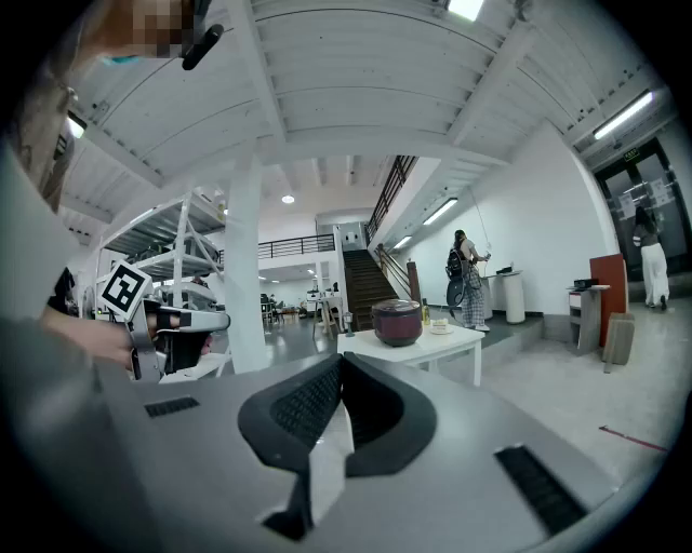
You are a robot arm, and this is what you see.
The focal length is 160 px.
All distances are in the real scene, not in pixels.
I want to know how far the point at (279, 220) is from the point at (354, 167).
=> About 443 cm, straight-line.
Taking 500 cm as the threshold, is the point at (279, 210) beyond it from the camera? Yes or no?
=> Yes.
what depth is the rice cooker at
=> The depth is 78 cm.
